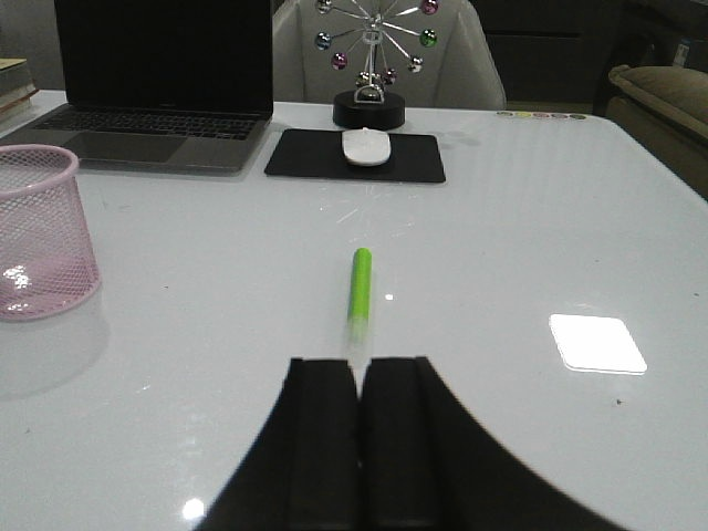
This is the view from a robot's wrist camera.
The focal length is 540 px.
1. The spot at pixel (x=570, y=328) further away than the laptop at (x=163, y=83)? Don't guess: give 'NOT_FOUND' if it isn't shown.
No.
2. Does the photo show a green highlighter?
Yes.
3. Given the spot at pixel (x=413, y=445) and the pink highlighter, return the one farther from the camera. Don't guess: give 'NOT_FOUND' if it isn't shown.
NOT_FOUND
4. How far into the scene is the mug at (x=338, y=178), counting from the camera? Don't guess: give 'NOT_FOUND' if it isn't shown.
NOT_FOUND
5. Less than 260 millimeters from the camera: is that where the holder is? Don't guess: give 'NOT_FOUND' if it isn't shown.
No.
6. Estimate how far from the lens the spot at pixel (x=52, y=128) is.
699 millimeters, roughly.
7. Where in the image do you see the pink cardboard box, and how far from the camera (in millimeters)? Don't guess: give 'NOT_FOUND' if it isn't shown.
NOT_FOUND
